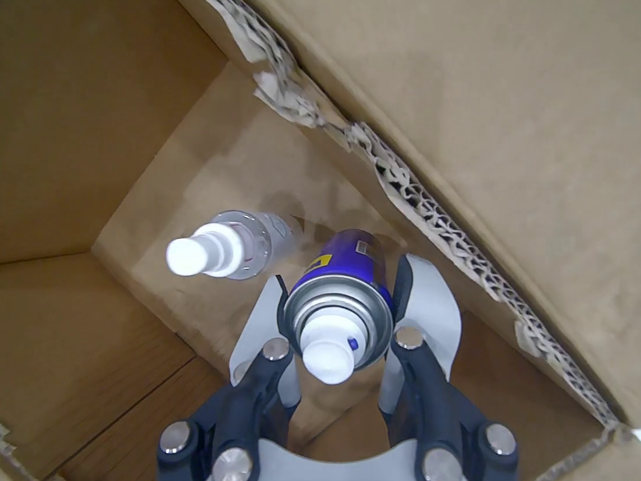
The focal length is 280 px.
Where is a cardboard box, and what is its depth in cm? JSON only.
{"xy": [541, 108], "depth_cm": 6.9}
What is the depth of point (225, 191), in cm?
23.8
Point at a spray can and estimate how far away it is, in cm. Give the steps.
Pixel: (339, 306)
Edge pixels: (283, 317), (391, 297)
Span in the image = √((391 - 283)² + (317 - 297)²) = 110 px
Physical span ≈ 3.9 cm
Depth = focal length · physical span / span in the image = 280 · 3.9 / 110 = 9.9 cm
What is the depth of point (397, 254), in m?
0.240
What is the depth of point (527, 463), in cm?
11.5
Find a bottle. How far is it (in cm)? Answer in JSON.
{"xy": [238, 242], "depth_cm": 13.5}
